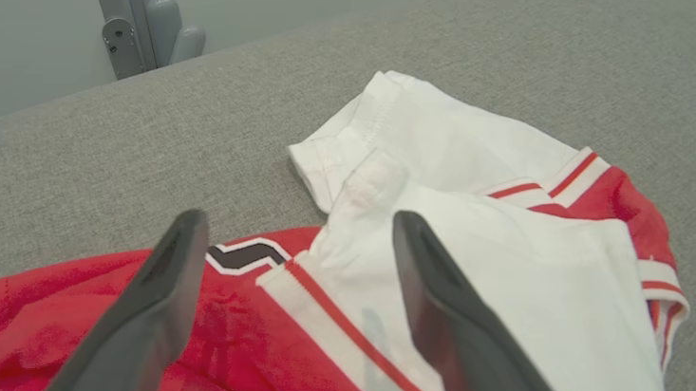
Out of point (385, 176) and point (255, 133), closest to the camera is point (385, 176).
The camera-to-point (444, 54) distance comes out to 0.332 m.
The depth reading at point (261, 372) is 0.129 m.
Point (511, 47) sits 0.347 m from the camera.
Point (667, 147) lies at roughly 0.298 m from the camera.
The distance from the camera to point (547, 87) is 0.319 m.
